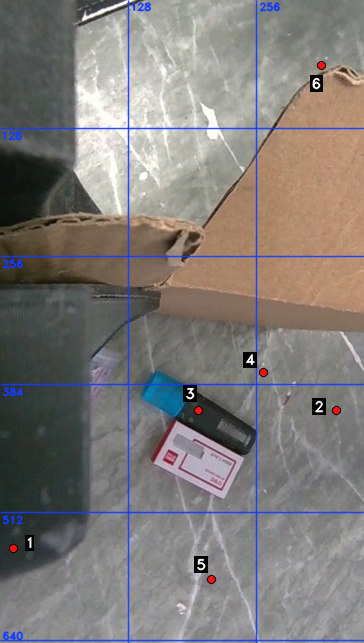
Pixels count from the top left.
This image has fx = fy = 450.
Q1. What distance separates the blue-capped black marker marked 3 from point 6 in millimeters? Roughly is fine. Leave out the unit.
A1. 359

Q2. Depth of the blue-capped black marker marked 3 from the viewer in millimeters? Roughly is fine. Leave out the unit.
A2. 371

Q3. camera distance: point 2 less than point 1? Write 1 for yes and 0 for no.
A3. 0

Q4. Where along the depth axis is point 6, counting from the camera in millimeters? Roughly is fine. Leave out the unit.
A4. 435

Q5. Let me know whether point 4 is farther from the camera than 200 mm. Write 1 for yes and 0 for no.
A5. 1

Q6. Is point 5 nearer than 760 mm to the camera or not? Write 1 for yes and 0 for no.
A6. 1

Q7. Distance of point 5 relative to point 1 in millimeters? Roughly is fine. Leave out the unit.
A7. 405

